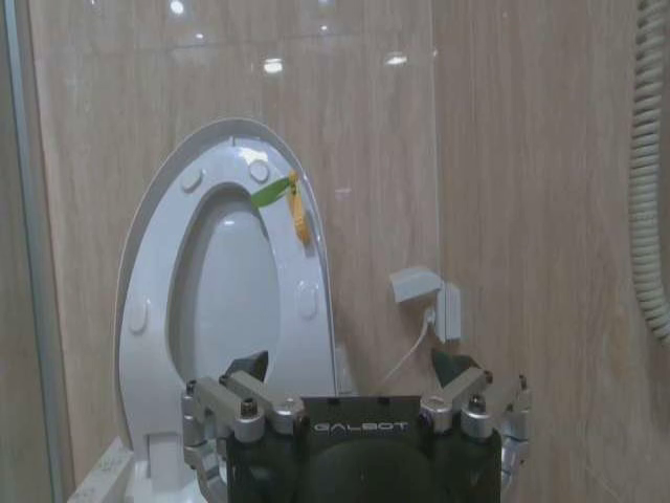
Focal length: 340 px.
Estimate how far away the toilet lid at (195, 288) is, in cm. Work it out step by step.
True span ≈ 37.0 cm
Edges: (117, 293), (328, 281)
Apparent span = √((328 - 117)² + (293 - 281)²) = 211 px
Distance from the camera = focal length × true span / apparent span = 340 × 37.0 / 211 = 59.6 cm
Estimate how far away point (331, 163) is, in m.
0.933
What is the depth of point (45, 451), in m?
0.927
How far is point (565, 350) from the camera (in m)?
0.436
